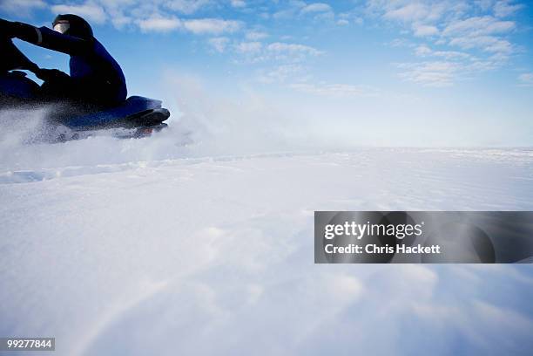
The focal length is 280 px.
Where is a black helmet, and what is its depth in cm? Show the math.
Position in the image: (72, 26)
Edges: (54, 20), (91, 32)
Size in the image = √((91 − 54)² + (32 − 20)²) = 39 px
True size ≈ 31.0 cm
Depth = focal length × true size ÷ size in the image = 280 × 31.0 ÷ 39 = 222.6 cm
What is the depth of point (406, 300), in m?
0.744
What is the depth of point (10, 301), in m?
0.736
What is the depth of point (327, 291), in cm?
76.6
